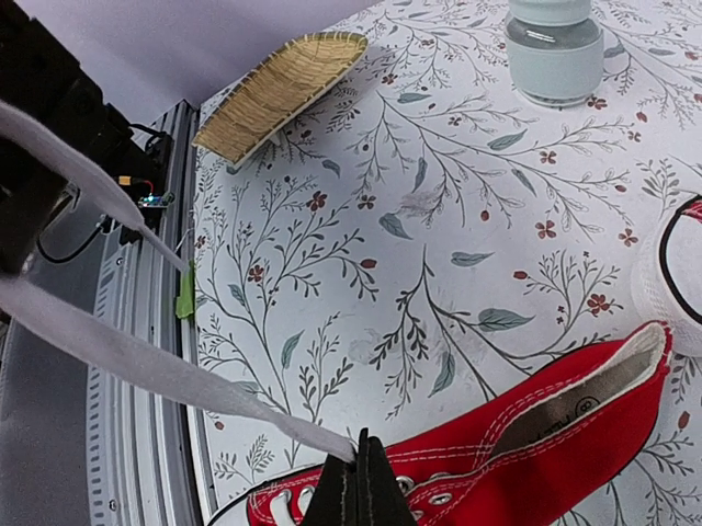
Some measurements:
- Can you say whether the gripper must move left to come in line with the red shoe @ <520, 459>, which is not moving?
(A) No
(B) Yes
- A
- Hey, how would you shift the grey-lidded jar @ <554, 41> so it ends up where the red shoe @ <520, 459> is? Use the camera's left/right, up/down and forward/back.
(A) 0.075 m to the right; 0.232 m down; 0.082 m back
(B) 0.075 m to the left; 0.232 m up; 0.082 m back
(C) 0.075 m to the right; 0.232 m up; 0.082 m back
(D) 0.075 m to the left; 0.232 m down; 0.082 m back
- D
